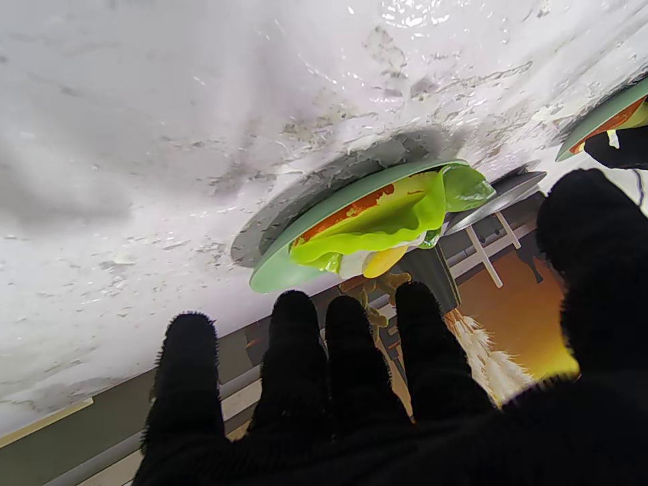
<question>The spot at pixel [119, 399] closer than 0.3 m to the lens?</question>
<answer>No.</answer>
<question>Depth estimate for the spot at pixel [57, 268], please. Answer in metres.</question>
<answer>Approximately 0.159 m.</answer>
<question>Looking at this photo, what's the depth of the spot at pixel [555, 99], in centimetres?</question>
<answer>Approximately 27.2 cm.</answer>
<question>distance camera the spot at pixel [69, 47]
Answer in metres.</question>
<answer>Approximately 0.079 m.</answer>
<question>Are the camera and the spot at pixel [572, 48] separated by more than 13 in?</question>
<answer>No.</answer>
